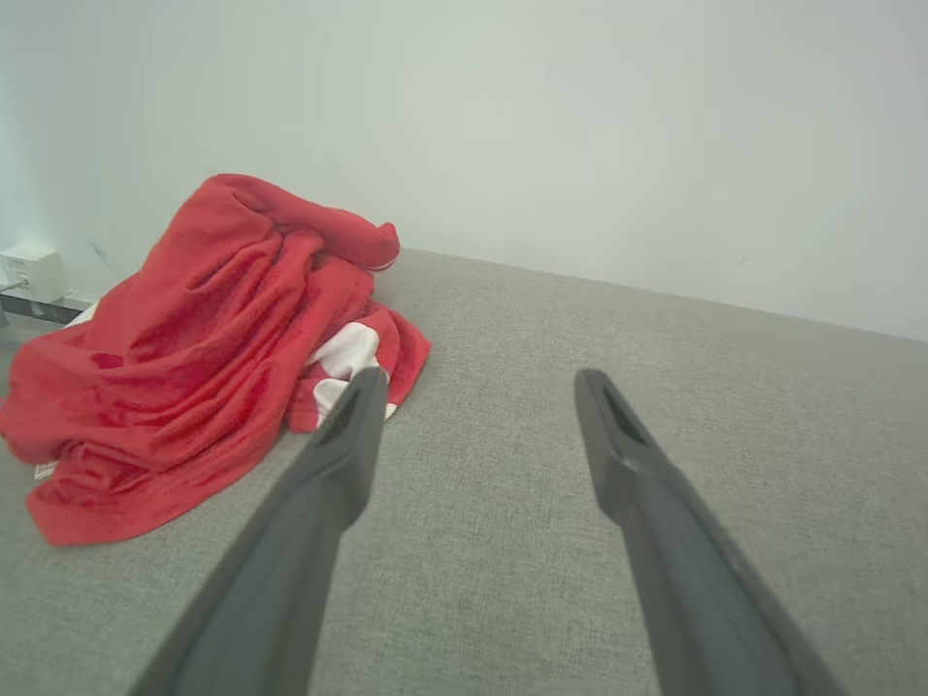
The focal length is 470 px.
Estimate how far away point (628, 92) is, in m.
0.570
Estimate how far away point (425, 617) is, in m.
0.192
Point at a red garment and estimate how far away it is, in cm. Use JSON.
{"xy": [158, 390], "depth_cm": 23.1}
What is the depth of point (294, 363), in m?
0.250
